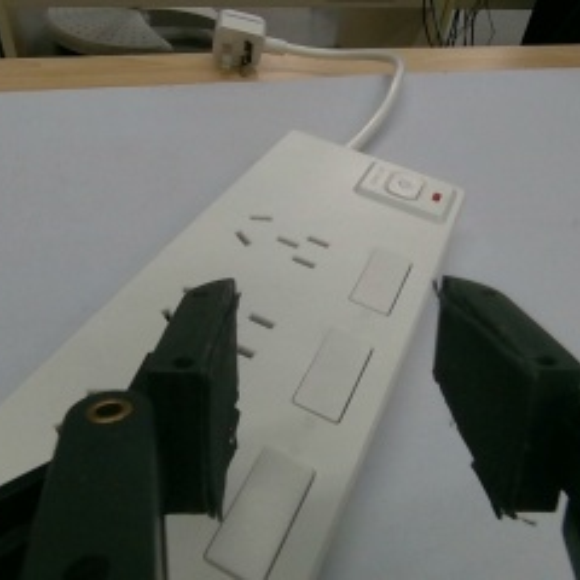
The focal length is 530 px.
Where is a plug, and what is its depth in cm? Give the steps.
Position in the image: (238, 42)
Edge pixels: (213, 35), (262, 48)
Apparent size = sqrt((262 - 213)**2 + (48 - 35)**2) = 51 px
Actual size ~ 3.6 cm
Distance = focal length * actual size / apparent size = 530 * 3.6 / 51 = 37.4 cm
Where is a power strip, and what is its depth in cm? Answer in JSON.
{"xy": [327, 230], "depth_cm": 19.5}
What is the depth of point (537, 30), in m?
1.352
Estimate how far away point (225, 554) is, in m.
0.111
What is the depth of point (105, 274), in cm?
19.9
